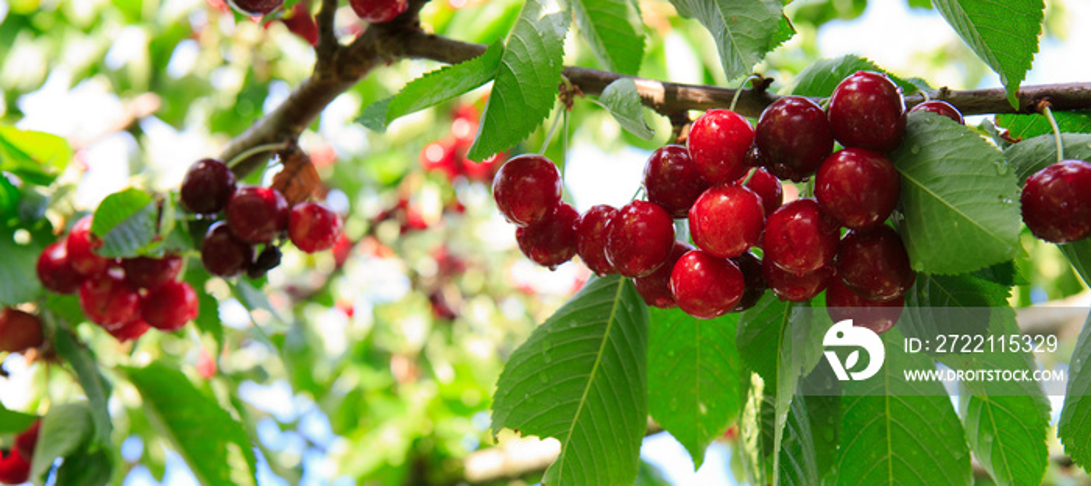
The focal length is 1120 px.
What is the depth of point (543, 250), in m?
0.377
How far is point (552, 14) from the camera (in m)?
0.363
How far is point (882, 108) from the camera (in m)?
0.298
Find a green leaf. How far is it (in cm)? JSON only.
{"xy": [954, 198], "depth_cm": 28.6}
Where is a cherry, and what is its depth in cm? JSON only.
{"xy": [857, 187], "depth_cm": 29.3}
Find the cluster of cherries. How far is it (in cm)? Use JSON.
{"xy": [745, 212], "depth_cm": 31.7}
